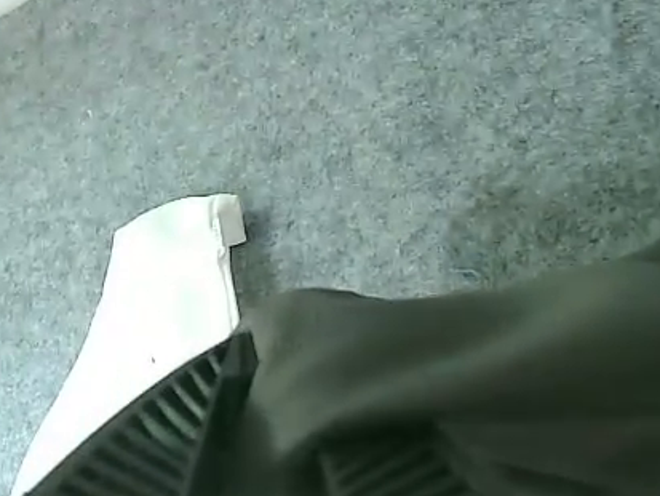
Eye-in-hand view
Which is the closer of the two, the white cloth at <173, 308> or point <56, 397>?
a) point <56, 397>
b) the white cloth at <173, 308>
b
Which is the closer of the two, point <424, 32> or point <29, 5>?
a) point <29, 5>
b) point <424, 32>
b
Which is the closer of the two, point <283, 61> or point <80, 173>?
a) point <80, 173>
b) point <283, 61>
b
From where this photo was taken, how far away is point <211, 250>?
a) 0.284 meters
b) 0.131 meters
a
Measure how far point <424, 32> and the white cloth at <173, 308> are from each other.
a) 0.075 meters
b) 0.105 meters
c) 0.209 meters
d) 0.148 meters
d
